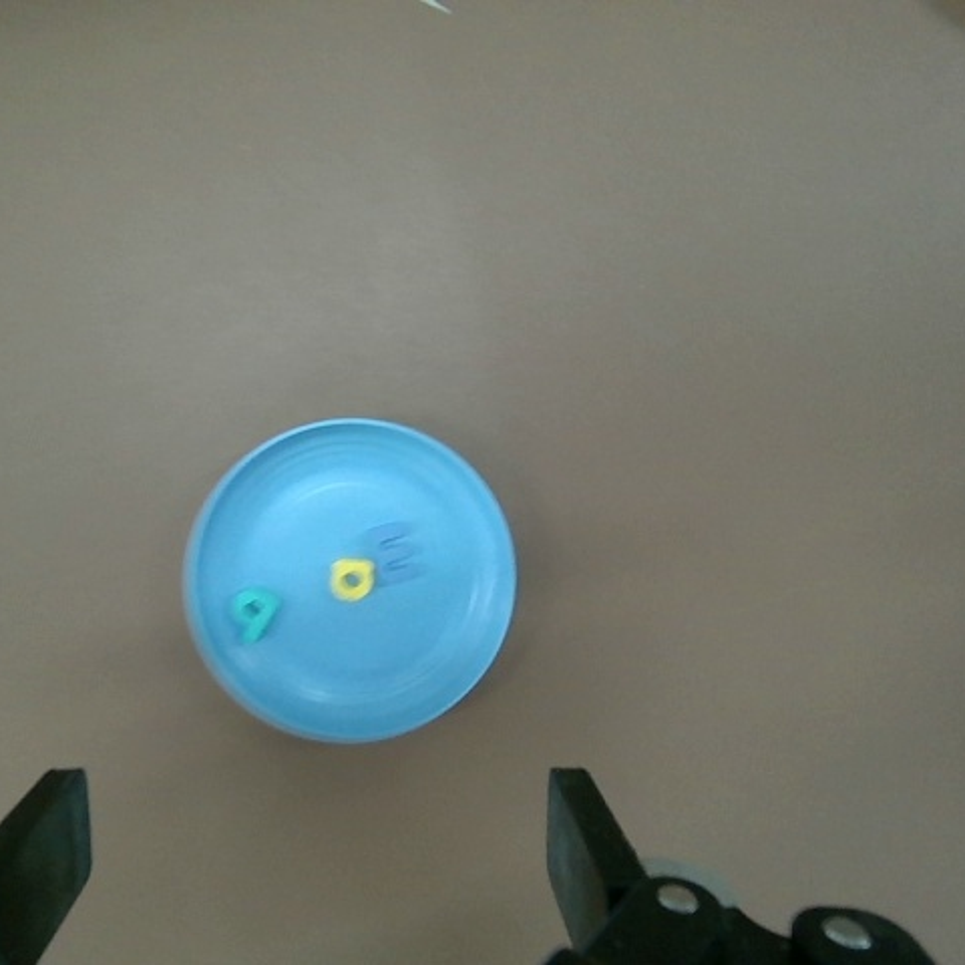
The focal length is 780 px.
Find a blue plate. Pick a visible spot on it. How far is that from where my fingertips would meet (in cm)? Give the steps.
Where the fingertips would meet: at (321, 785), depth ≈ 16.4 cm
Blue plate: at (352, 557), depth ≈ 48.8 cm
Ahead = object depth − fingertip depth = 48.8 − 16.4 = 32.4 cm
Right of the fingertips ≈ 0.0 cm
Down from the fingertips ≈ -2.1 cm
Distance = √(ahead² + right² + down²) = √(32.4² + 0.0² + (-2.1)²) = 32.5 cm
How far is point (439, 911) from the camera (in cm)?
51.2
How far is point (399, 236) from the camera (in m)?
0.48
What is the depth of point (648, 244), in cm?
48.8
